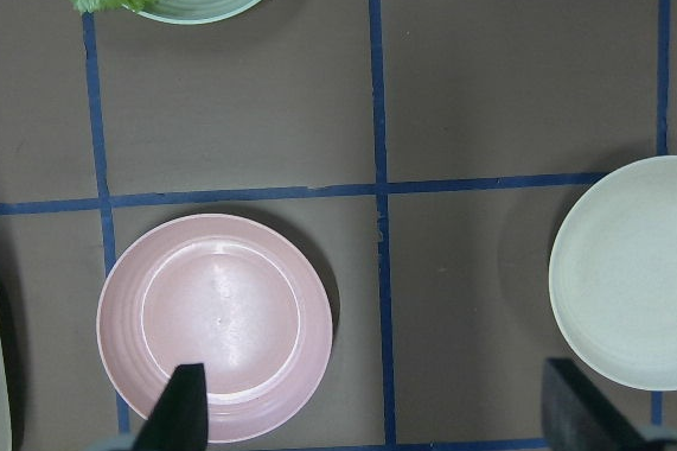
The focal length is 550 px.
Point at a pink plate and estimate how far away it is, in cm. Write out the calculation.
Pixel: (215, 326)
Edge pixels: (104, 284), (326, 366)
Size in the image = √((326 − 104)² + (366 − 284)²) = 237 px
True size ≈ 20.4 cm
Depth = focal length × true size ÷ size in the image = 550 × 20.4 ÷ 237 = 47.3 cm
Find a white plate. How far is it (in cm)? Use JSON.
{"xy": [639, 268], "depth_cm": 48.2}
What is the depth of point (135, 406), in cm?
48.1
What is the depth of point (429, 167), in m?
0.482
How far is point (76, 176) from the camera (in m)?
0.486
